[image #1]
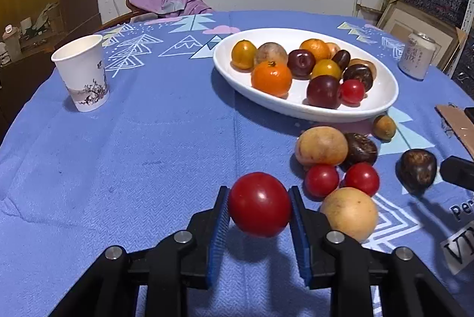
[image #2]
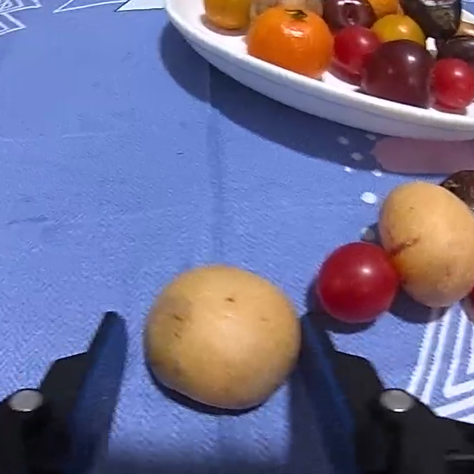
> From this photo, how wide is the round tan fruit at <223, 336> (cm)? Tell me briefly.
The round tan fruit at <223, 336>: about 4.2 cm.
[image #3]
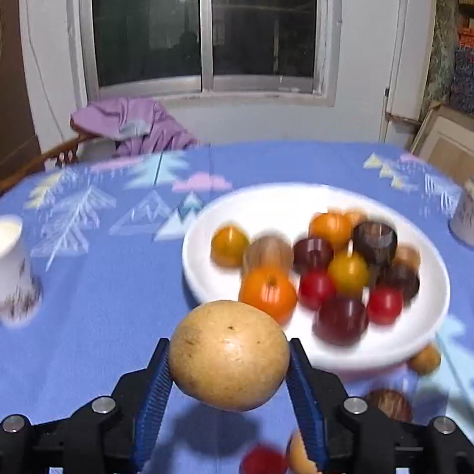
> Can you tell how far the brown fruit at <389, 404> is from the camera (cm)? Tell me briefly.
About 16.9 cm from the camera.
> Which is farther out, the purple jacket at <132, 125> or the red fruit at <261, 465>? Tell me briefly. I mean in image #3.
the purple jacket
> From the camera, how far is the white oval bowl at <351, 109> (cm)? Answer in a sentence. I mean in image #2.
The depth is 16.1 cm.
